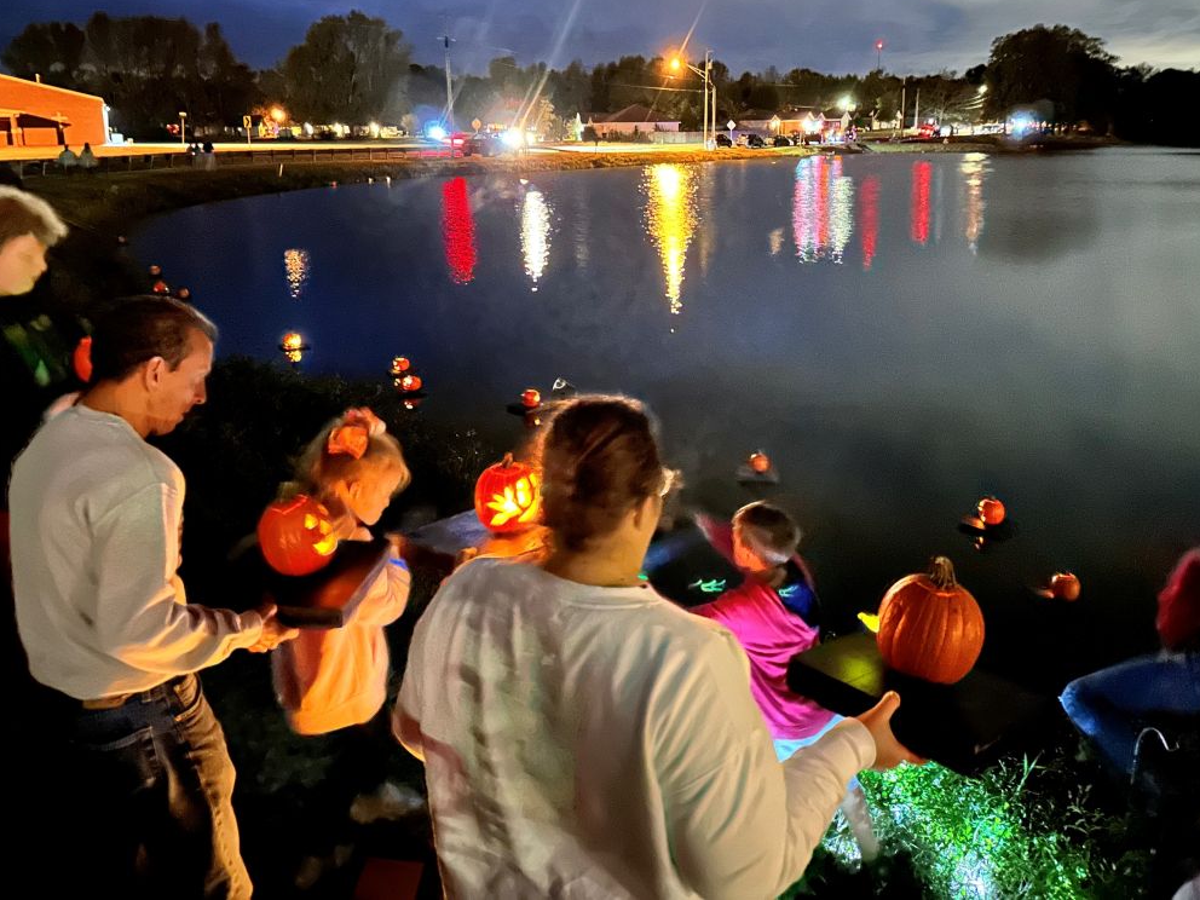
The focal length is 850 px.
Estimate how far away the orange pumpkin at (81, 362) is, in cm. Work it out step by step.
Endpoints: (82, 337), (84, 383)
Actual size ~ 25.1 cm
Size in the image = sqrt((84 - 82)**2 + (383 - 337)**2) = 46 px
Depth = focal length * actual size / size in the image = 850 * 25.1 / 46 = 463.8 cm
